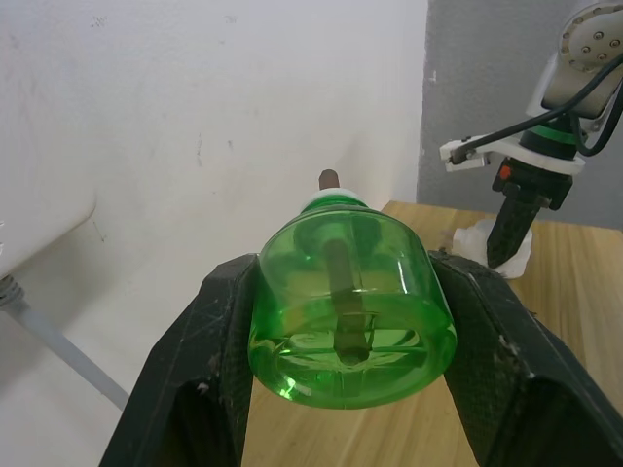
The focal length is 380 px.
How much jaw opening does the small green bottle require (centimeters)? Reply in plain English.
Probably around 3.9 centimetres.
